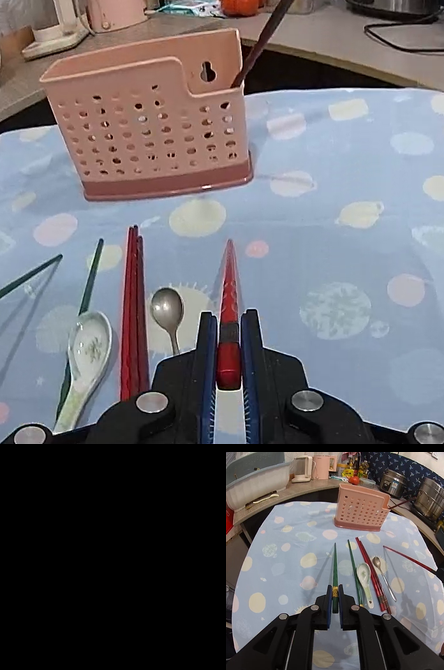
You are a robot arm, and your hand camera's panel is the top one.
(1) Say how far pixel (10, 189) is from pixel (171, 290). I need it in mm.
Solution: As the crow flies, pixel (10, 189) to pixel (171, 290) is 294 mm.
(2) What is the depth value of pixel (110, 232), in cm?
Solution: The camera sees pixel (110, 232) at a depth of 38 cm.
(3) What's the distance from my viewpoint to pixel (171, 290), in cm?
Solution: The distance between the lens and pixel (171, 290) is 30 cm.
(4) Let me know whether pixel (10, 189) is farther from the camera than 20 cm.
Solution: yes
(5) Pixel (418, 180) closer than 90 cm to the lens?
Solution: yes
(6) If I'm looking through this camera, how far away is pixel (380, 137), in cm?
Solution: From the lens, pixel (380, 137) is about 41 cm away.
